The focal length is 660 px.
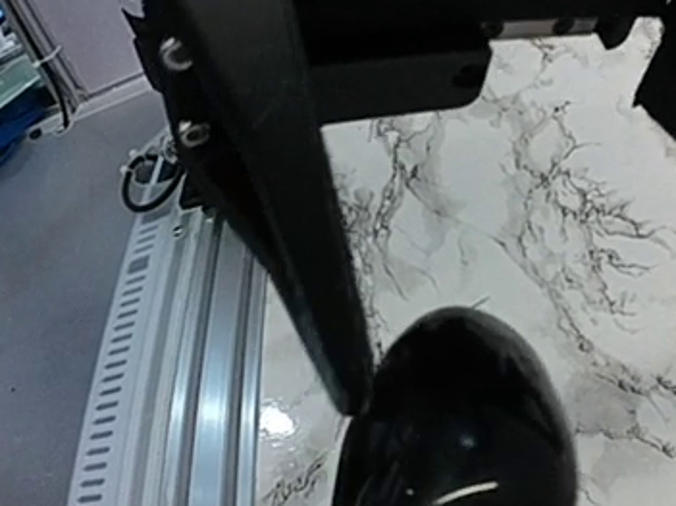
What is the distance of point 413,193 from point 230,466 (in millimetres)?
212

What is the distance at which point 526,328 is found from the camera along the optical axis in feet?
1.09

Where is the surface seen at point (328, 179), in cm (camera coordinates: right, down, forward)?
(-0.1, -0.9, 8.4)

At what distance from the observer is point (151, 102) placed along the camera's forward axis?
699mm

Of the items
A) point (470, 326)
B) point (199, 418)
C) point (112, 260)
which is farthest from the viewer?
point (112, 260)

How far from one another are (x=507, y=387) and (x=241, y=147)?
0.152 ft

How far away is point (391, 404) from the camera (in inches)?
3.23

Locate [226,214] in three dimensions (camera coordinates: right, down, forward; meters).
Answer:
(-0.021, -0.007, 0.122)

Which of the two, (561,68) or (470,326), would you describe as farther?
(561,68)

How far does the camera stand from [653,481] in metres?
0.25

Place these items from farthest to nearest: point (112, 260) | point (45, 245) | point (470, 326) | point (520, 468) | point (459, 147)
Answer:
point (45, 245)
point (112, 260)
point (459, 147)
point (470, 326)
point (520, 468)

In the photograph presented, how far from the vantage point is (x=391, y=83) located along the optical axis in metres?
0.14

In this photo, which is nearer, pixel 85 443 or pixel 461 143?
pixel 85 443

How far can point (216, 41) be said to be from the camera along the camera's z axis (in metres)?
0.08

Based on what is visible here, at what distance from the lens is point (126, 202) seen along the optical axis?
552 millimetres

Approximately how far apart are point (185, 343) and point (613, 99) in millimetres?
338

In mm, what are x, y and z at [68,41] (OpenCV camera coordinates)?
(-328, -247, 726)

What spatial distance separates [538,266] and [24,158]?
629mm

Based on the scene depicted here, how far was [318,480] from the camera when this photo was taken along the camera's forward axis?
31.3 centimetres

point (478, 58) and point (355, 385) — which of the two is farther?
point (478, 58)

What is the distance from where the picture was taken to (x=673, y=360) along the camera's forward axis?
28.5 cm

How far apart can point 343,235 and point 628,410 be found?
246 mm

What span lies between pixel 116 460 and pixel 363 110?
0.30 meters
